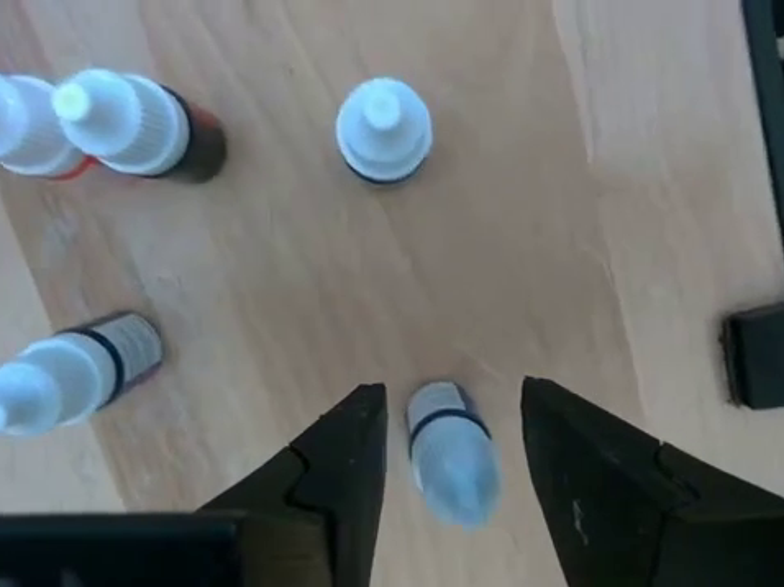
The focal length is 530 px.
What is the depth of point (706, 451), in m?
0.14
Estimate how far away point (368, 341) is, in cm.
13.7
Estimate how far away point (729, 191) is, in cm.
13.3
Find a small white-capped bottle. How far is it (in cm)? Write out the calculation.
Location: (45, 391)
Endpoints: (48, 338), (81, 421)
Size in pixels = sqrt((81 - 48)**2 + (421 - 338)**2) = 89 px
Physical size ~ 1.7 cm
Depth = focal length * physical size / size in pixels = 530 * 1.7 / 89 = 10.1 cm
